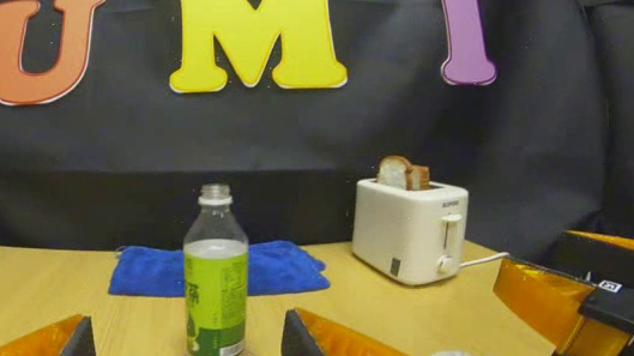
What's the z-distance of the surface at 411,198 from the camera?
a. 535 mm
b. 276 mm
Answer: a.
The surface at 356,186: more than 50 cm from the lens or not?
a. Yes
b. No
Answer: a.
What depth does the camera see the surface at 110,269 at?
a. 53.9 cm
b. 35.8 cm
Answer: a.
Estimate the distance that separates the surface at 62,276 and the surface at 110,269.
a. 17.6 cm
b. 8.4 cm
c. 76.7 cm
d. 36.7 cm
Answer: b.
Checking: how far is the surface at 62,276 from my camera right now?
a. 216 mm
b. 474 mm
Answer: b.
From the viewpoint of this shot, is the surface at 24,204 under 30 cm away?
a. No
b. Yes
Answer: a.
